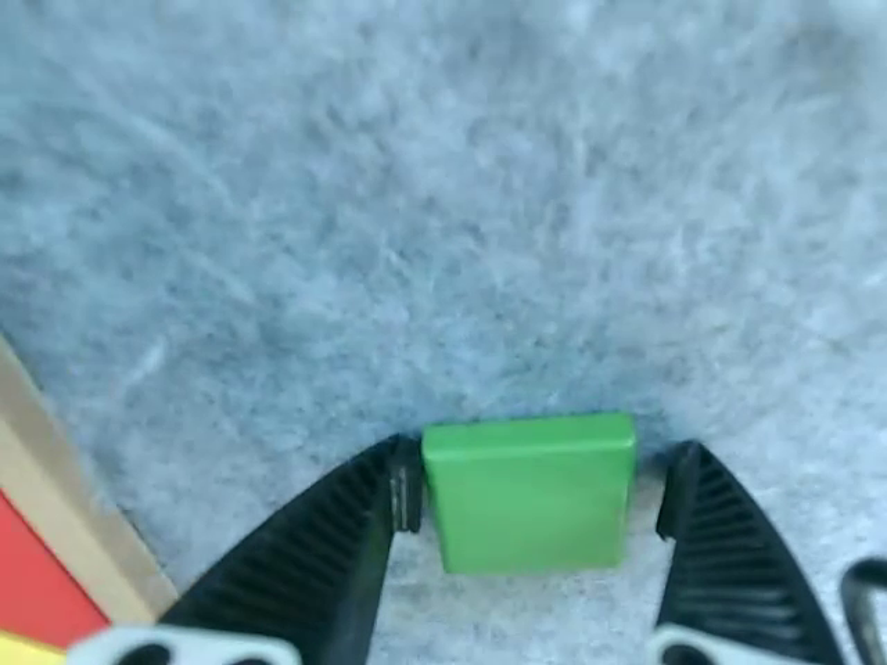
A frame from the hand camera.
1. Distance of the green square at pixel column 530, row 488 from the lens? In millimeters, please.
108 millimeters
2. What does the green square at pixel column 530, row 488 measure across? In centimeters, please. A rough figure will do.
3 centimeters
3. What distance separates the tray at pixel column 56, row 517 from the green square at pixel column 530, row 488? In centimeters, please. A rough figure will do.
9 centimeters
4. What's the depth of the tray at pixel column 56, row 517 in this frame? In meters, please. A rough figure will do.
0.11 meters
